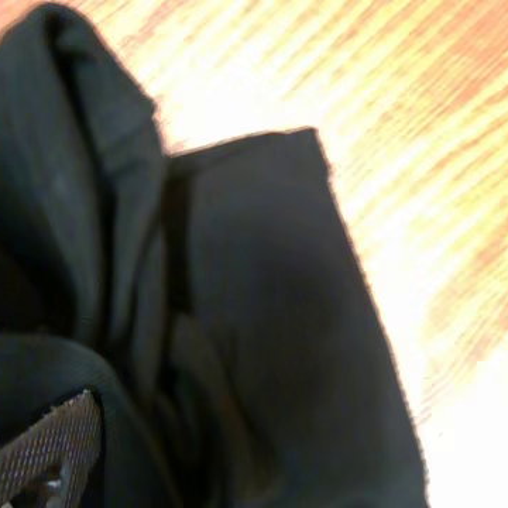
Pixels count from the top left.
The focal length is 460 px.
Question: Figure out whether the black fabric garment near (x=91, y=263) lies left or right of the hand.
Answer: left

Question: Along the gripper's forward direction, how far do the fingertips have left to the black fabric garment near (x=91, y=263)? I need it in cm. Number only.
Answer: 6.2

